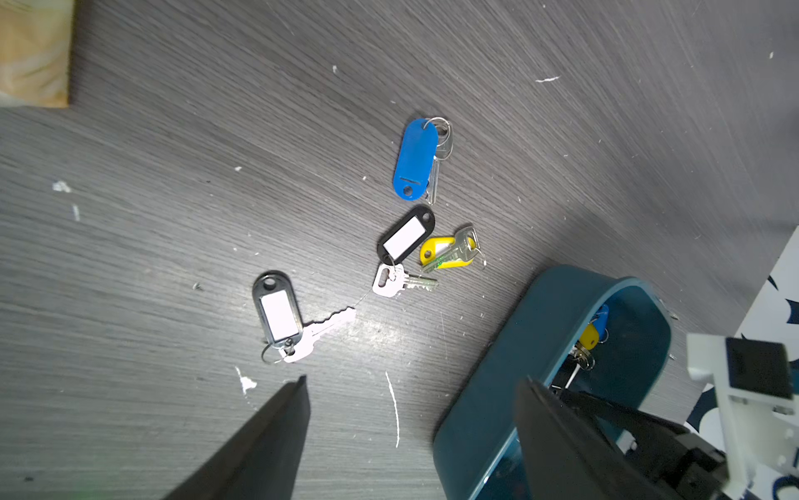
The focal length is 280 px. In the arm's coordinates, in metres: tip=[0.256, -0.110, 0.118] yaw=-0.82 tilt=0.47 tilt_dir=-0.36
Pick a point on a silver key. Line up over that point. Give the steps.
Silver key: at (392, 280)
Spot straight below the gripper: (339, 282)
Error right in the picture ~ 0.037 m
Error up in the picture ~ -0.003 m
Picture right, in the arm's axes = (cos(yaw), sin(yaw)) = (cos(-0.82), sin(-0.82)) = (0.682, -0.731)
Picture up, in the arm's axes = (-sin(yaw), cos(yaw)) = (0.731, 0.682)
Move = error right * picture right + error up * picture up = 0.037 * (0.682, -0.731) + (-0.003) * (0.731, 0.682) = (0.023, -0.029) m
Goal = tip + move = (0.256, -0.110) + (0.023, -0.029) = (0.279, -0.139) m
Distance to move = sqrt(0.023**2 + (-0.029)**2) = 0.037 m
Lined up to begin with (within 0.02 m)? 0.037 >= 0.02, so no
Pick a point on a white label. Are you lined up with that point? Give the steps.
White label: at (409, 233)
Spot straight below the gripper: (339, 282)
Error right in the picture ~ 0.049 m
Error up in the picture ~ 0.028 m
Picture right, in the arm's axes = (cos(yaw), sin(yaw)) = (cos(-0.82), sin(-0.82)) = (0.682, -0.731)
Picture up, in the arm's axes = (-sin(yaw), cos(yaw)) = (0.731, 0.682)
Move = error right * picture right + error up * picture up = 0.049 * (0.682, -0.731) + 0.028 * (0.731, 0.682) = (0.054, -0.017) m
Goal = tip + move = (0.256, -0.110) + (0.054, -0.017) = (0.310, -0.127) m
Distance to move = sqrt(0.054**2 + (-0.017)**2) = 0.057 m
Lined up (within 0.02 m)? 0.057 >= 0.02, so no
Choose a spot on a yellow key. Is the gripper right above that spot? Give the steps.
Yellow key: at (434, 245)
Spot straight below the gripper: (339, 282)
Error right in the picture ~ 0.070 m
Error up in the picture ~ 0.017 m
Picture right, in the arm's axes = (cos(yaw), sin(yaw)) = (cos(-0.82), sin(-0.82)) = (0.682, -0.731)
Picture up, in the arm's axes = (-sin(yaw), cos(yaw)) = (0.731, 0.682)
Move = error right * picture right + error up * picture up = 0.070 * (0.682, -0.731) + 0.017 * (0.731, 0.682) = (0.060, -0.040) m
Goal = tip + move = (0.256, -0.110) + (0.060, -0.040) = (0.316, -0.150) m
Distance to move = sqrt(0.060**2 + (-0.040)**2) = 0.072 m
Lined up (within 0.02 m)? 0.072 >= 0.02, so no
